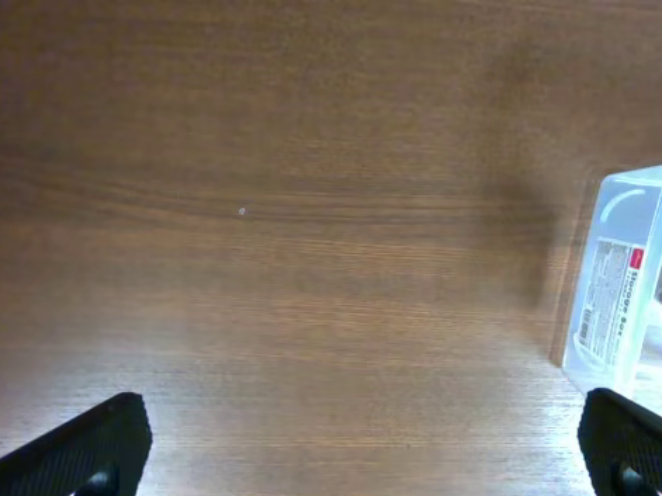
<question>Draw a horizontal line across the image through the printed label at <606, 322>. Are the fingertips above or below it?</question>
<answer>below</answer>
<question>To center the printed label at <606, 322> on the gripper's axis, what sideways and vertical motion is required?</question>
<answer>6.1 in to the right; 3.8 in down</answer>
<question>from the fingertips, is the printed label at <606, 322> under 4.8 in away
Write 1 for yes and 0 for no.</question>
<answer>0</answer>
